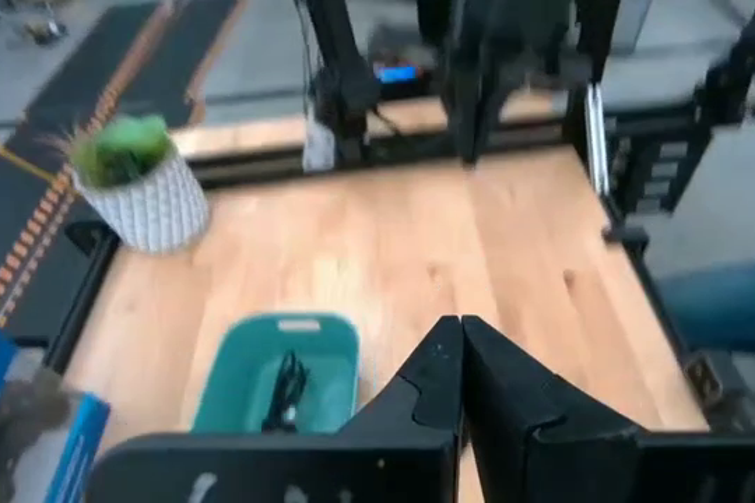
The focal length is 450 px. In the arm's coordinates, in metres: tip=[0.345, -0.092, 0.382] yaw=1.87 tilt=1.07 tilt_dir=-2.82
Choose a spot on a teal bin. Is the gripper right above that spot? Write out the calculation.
Teal bin: at (316, 336)
Going straight down, the gripper lands: below the picture
Error right in the picture ≈ -0.150 m
Error up in the picture ≈ 0.216 m
Picture right, in the arm's axes = (cos(yaw), sin(yaw)) = (cos(1.87), sin(1.87)) = (-0.295, 0.956)
Picture up, in the arm's axes = (-sin(yaw), cos(yaw)) = (-0.956, -0.295)
Move = error right * picture right + error up * picture up = -0.150 * (-0.295, 0.956) + 0.216 * (-0.956, -0.295) = (-0.162, -0.207) m
New position = tip + move = (0.345, -0.092) + (-0.162, -0.207) = (0.183, -0.299) m
Distance to move = sqrt((-0.162)^2 + (-0.207)^2) = 0.263 m
Lined up (within 0.02 m)? 0.263 >= 0.02, so no
